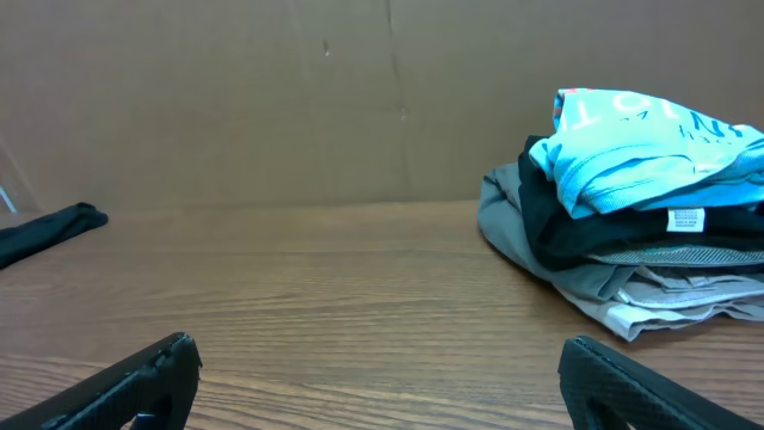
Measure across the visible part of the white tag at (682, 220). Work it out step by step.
True size: about 2.5 cm
Edges: (669, 220), (703, 220)
Size in pixels = 703 - 669 = 34 px
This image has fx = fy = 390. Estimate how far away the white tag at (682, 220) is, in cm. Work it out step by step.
Depth = focal length * true size / size in pixels = 390 * 2.5 / 34 = 28.7 cm
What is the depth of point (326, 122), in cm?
63.0
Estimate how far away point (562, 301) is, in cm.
38.2
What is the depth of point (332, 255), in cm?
52.4
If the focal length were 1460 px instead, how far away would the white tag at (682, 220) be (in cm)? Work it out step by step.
Depth = focal length * true size / size in pixels = 1460 * 2.5 / 34 = 107.4 cm
